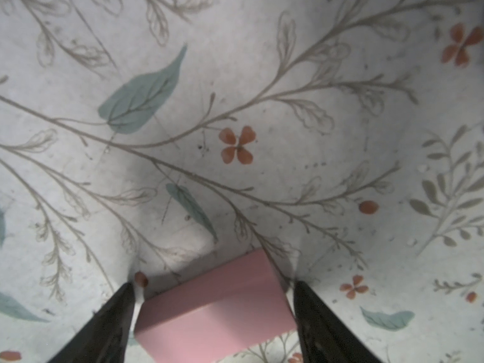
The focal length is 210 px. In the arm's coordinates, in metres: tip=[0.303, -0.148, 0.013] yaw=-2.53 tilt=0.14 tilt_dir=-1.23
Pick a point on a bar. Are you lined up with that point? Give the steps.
Bar: pixel (215, 311)
Spot straight below the gripper: (212, 296)
Gap right in the image ≈ 0.001 m
Gap up in the image ≈ 0.004 m
Image right, in the arm's axes = (cos(yaw), sin(yaw)) = (cos(-2.53), sin(-2.53)) = (-0.819, -0.574)
Image up, in the arm's axes = (-sin(yaw), cos(yaw)) = (0.574, -0.819)
Move = gap right × image right + gap up × image up = 0.001 × (-0.819, -0.574) + 0.004 × (0.574, -0.819) = (0.001, -0.004) m
Target = tip + move = (0.303, -0.148) + (0.001, -0.004) = (0.304, -0.152) m
Length of the move = √(0.001² + (-0.004)²) = 0.004 m
Lined up (within 0.02 m)? 0.004 < 0.02, so yes
